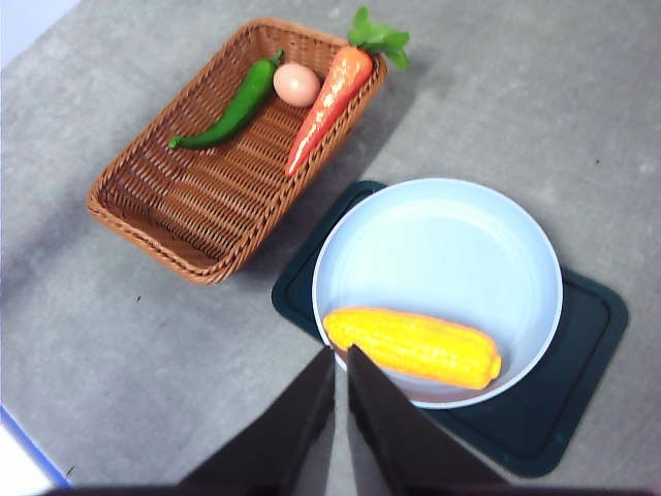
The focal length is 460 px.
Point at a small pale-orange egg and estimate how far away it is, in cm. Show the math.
Pixel: (297, 85)
Opposite edges: (286, 102), (305, 66)
Apparent size = √((305 - 286)² + (102 - 66)²) = 41 px
Real size ≈ 4.2 cm
Depth = focal length · real size / apparent size = 460 · 4.2 / 41 = 47.1 cm
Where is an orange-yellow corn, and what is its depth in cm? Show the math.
Pixel: (413, 346)
Opposite edges: (324, 322), (500, 365)
Apparent size = √((500 - 324)² + (365 - 322)²) = 181 px
Real size ≈ 13.7 cm
Depth = focal length · real size / apparent size = 460 · 13.7 / 181 = 34.8 cm
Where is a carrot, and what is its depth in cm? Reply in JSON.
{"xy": [328, 103], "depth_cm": 44.8}
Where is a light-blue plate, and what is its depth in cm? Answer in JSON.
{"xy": [444, 249], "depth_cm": 41.9}
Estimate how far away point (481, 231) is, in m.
0.417
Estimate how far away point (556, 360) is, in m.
0.359
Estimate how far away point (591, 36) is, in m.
0.507
